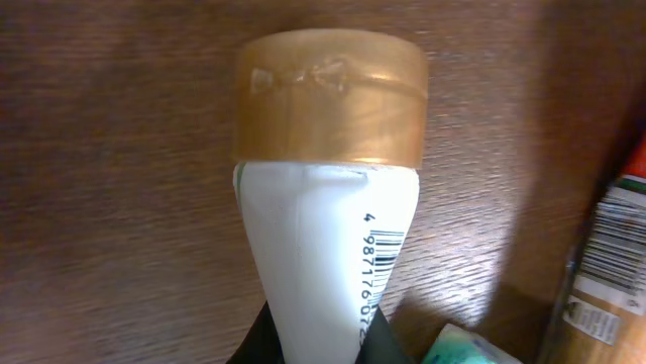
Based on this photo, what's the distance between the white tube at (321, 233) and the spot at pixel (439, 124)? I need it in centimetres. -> 7.6 centimetres
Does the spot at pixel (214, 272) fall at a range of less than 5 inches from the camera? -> Yes
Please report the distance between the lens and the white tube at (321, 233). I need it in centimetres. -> 6.0 centimetres
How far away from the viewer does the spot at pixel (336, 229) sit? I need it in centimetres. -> 6.0 centimetres
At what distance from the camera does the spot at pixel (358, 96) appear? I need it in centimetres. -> 6.2 centimetres
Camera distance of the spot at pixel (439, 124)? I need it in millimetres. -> 116 millimetres
